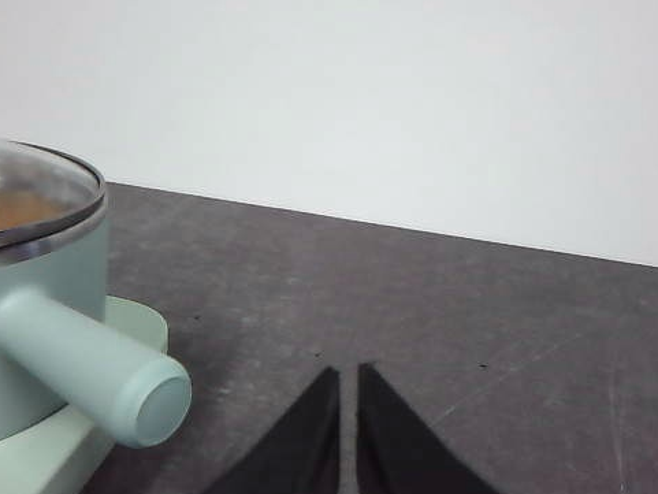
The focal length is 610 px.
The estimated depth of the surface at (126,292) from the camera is 0.520 m.
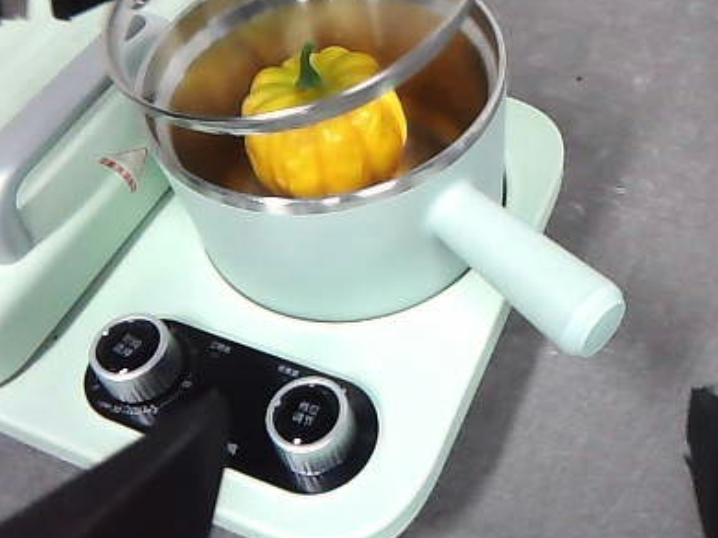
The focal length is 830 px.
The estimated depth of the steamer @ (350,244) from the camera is 0.332 m.
